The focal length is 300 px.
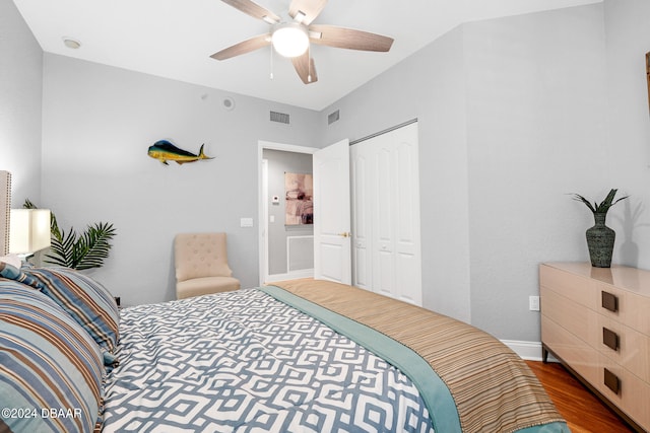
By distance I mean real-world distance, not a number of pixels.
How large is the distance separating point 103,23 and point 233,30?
1009 mm

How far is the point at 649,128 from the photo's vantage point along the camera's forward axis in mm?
1929

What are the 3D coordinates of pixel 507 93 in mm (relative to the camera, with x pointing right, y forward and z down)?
(1455, 2396, -981)

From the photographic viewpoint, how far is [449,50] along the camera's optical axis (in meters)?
2.57

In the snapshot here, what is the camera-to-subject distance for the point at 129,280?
3.03 metres

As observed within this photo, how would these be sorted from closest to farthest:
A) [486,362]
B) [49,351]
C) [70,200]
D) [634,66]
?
[49,351], [486,362], [634,66], [70,200]

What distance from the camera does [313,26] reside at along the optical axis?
201 cm

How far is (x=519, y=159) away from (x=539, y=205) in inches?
15.3

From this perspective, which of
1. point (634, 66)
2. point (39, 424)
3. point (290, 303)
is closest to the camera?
point (39, 424)

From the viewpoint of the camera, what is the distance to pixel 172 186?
10.8ft

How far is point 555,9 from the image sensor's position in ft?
7.59

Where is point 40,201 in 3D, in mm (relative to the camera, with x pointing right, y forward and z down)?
(-2560, 2697, -137)

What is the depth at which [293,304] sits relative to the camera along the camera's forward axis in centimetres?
163

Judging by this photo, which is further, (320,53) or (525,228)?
(320,53)

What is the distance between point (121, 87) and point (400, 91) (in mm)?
2845

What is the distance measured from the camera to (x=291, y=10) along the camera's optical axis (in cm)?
188

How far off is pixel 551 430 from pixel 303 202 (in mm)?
4874

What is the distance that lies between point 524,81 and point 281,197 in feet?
13.0

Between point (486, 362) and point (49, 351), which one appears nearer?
point (49, 351)

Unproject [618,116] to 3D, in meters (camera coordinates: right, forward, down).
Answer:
(2.09, 2.14, -0.72)

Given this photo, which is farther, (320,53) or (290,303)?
(320,53)

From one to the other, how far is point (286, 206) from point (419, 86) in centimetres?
328

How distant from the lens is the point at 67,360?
0.70 m
